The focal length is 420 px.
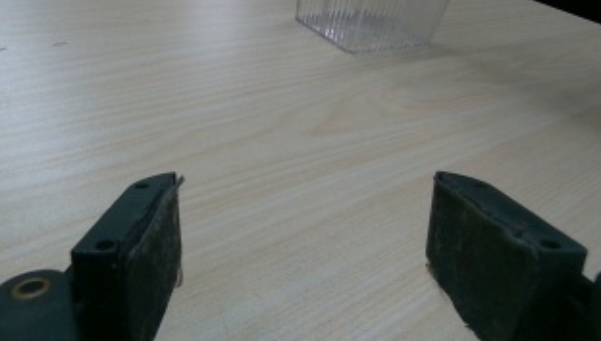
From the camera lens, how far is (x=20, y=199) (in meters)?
0.175

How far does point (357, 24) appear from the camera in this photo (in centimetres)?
36.7

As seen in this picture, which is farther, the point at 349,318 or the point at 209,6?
the point at 209,6

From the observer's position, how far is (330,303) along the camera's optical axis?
0.169 meters

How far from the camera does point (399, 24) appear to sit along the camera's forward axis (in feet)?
1.277

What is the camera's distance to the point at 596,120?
365 millimetres

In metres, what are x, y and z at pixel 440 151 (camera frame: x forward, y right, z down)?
(0.279, 0.090, -0.013)

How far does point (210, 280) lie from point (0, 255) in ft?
0.267

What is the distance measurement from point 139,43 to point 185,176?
0.169 meters

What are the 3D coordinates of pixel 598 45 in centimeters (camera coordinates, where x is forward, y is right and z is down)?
(55.5, 37.7, -15.9)

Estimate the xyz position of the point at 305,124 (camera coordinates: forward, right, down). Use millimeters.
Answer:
(275, 3, -30)

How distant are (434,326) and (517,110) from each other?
245 mm

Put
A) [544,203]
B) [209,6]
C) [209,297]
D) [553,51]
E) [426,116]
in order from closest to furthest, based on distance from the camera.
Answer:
[209,297]
[544,203]
[426,116]
[209,6]
[553,51]

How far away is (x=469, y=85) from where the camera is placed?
1.235 feet

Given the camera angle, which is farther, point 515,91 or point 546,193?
point 515,91

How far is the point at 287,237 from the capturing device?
0.631 feet

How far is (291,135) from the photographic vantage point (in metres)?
0.261

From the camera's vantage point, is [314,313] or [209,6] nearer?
[314,313]

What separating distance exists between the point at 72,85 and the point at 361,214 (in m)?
0.195

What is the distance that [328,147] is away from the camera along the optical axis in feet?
0.849

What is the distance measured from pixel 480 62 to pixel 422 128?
7.06 inches

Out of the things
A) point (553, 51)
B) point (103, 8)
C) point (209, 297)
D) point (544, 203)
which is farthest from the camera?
point (553, 51)

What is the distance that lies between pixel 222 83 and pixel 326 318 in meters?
0.191
